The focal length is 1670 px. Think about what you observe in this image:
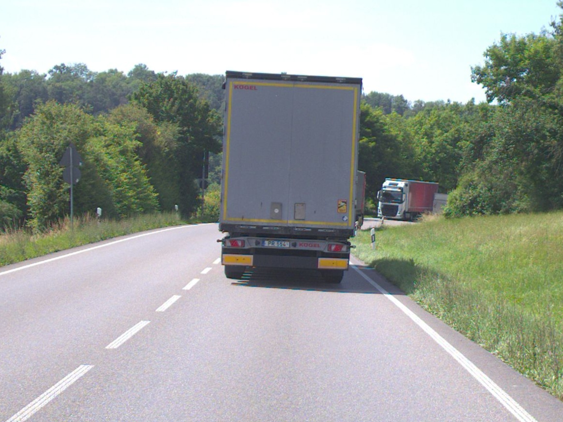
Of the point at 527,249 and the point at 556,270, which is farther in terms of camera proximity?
the point at 527,249

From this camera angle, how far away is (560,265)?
3482 cm

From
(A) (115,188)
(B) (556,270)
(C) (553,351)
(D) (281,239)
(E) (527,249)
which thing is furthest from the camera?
(A) (115,188)

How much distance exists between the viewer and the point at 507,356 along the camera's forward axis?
16903 millimetres

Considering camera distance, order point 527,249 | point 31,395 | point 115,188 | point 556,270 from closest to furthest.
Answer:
point 31,395 < point 556,270 < point 527,249 < point 115,188

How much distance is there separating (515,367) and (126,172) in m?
60.5

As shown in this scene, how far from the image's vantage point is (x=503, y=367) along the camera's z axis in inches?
617

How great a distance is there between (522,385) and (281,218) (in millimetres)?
16615

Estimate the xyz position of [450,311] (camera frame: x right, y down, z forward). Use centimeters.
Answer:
(245, 145, 2417)

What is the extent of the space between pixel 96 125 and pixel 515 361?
54.4 m

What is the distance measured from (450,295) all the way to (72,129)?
141ft

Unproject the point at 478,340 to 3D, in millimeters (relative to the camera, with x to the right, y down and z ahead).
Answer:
(2250, 1467, 18977)

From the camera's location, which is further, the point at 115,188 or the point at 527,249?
the point at 115,188

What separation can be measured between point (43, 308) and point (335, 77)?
10203mm

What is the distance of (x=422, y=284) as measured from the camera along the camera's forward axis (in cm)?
3073

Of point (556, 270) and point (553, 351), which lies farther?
point (556, 270)

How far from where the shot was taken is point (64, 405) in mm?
12170

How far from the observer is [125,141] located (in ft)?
259

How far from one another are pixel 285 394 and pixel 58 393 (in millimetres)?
1781

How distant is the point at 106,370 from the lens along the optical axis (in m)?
14.7

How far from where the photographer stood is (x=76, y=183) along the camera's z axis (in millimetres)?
65915

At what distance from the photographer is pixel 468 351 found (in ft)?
57.1

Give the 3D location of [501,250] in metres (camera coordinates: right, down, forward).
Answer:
(5.95, 1.05, 44.96)
